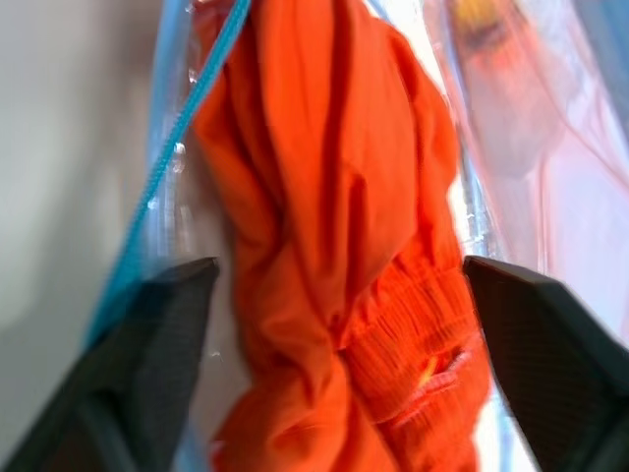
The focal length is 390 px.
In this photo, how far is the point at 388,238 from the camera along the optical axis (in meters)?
0.114

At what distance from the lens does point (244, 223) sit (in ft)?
0.350

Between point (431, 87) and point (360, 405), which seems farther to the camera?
point (431, 87)

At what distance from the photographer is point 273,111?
0.314 ft

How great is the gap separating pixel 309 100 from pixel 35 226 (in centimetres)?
8.1

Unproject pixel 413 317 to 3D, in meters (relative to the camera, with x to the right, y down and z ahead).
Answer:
(0.035, 0.027, 0.130)

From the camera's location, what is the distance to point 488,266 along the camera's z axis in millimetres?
92

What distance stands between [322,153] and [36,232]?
7.9 cm

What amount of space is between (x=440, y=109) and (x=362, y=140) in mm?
81

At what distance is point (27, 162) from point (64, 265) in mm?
30

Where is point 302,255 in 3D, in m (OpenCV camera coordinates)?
(-0.002, 0.005, 0.100)

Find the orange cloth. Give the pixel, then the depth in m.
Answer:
[334, 197], 0.102 m

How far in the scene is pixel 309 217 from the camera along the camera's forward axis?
9.9 cm

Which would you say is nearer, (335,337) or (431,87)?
(335,337)

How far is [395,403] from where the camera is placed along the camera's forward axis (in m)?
0.123

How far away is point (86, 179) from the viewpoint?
11.5 cm

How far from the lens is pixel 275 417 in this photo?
9.0 centimetres
